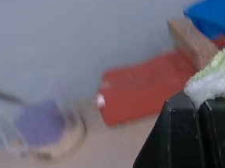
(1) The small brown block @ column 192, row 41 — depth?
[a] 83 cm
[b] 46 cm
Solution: b
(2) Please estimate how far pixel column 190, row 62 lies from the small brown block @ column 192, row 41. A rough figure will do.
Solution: 4 cm.
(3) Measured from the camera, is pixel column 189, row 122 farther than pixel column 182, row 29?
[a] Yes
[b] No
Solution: b
